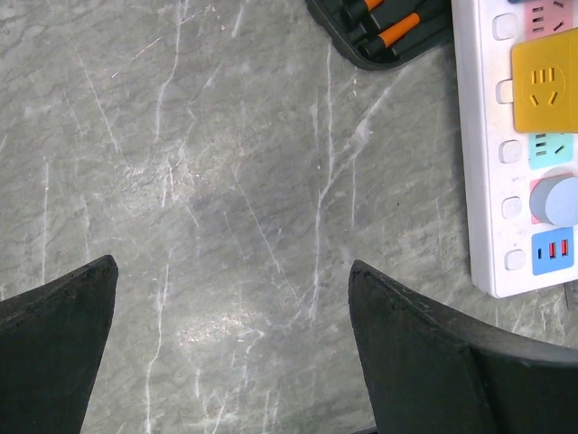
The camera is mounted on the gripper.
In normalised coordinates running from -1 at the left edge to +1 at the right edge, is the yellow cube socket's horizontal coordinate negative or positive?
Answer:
positive
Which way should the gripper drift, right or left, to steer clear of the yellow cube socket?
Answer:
left
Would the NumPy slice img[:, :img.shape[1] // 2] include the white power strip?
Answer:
no
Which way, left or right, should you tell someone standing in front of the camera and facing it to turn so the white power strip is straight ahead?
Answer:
left
